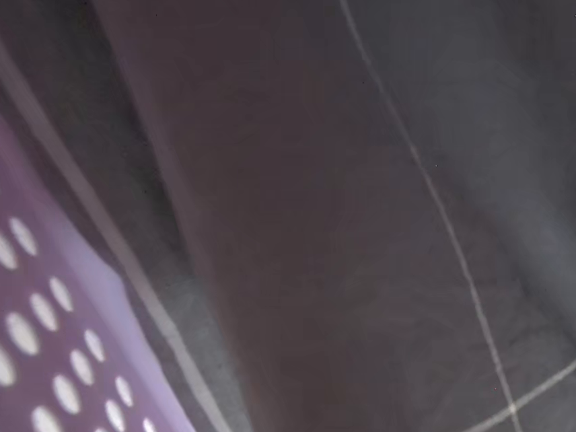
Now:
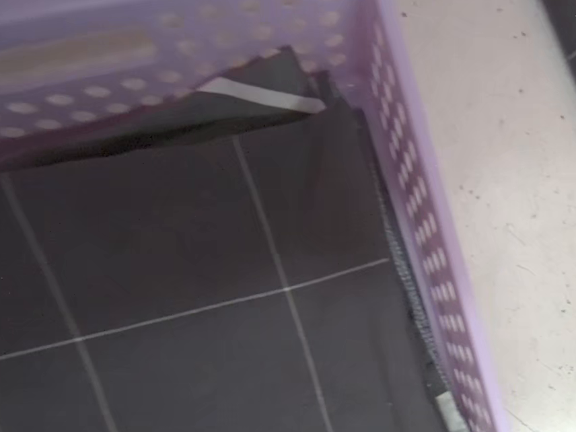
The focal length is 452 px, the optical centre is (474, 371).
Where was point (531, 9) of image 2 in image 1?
out of view
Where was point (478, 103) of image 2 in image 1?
out of view
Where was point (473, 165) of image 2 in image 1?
out of view
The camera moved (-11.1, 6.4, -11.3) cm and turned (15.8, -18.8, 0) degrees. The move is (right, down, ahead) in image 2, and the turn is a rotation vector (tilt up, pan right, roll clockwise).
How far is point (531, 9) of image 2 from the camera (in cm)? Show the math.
Match in image 1: out of view, so can't triangulate
Depth by eye ≈ 26.2 cm
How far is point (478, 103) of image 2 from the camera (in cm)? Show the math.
Match in image 1: out of view, so can't triangulate
Depth by eye ≈ 26.2 cm
